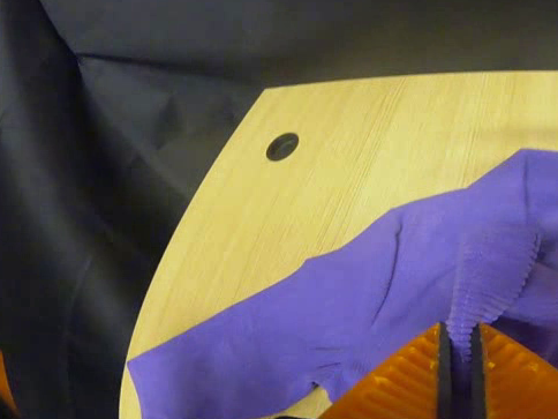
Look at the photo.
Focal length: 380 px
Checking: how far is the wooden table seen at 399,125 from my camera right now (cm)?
Somewhere near 43.3 centimetres.
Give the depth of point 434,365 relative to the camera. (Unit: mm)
That's 106 millimetres.
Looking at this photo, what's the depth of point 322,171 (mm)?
The camera is 464 millimetres from point 322,171.
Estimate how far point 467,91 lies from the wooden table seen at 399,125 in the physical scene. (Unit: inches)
~4.0 inches
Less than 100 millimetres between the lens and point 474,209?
No.
